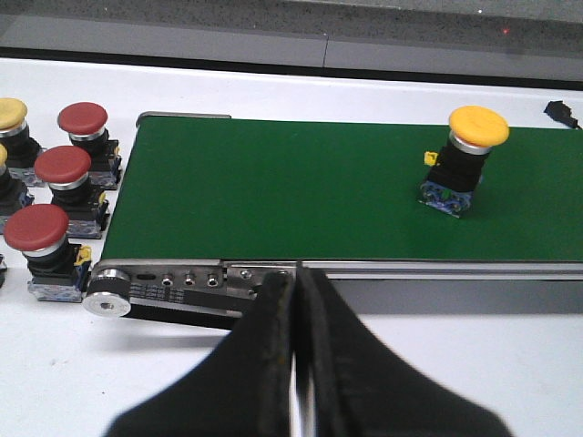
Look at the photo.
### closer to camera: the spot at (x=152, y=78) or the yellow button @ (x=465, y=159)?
the yellow button @ (x=465, y=159)

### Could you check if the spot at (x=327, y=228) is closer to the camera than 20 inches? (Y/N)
Y

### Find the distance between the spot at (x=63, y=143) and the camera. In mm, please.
448 millimetres

